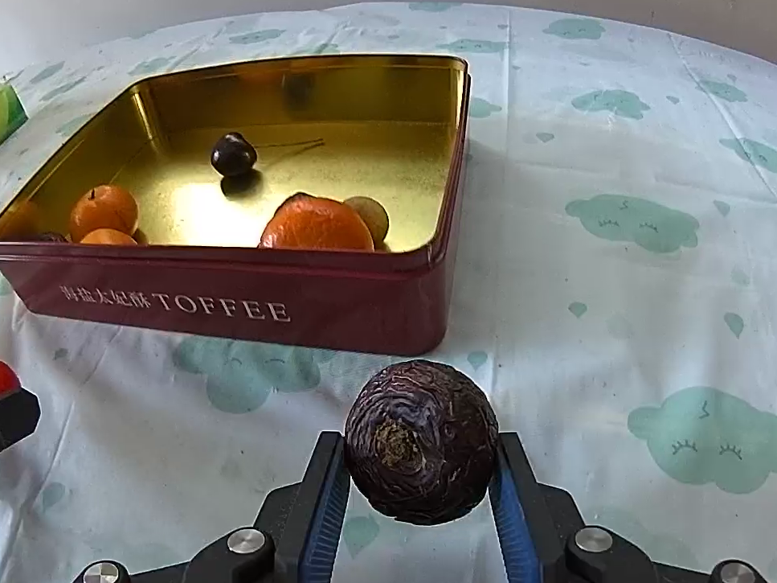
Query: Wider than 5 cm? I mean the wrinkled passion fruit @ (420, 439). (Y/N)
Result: N
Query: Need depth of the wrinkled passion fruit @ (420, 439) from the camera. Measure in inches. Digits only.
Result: 4.1
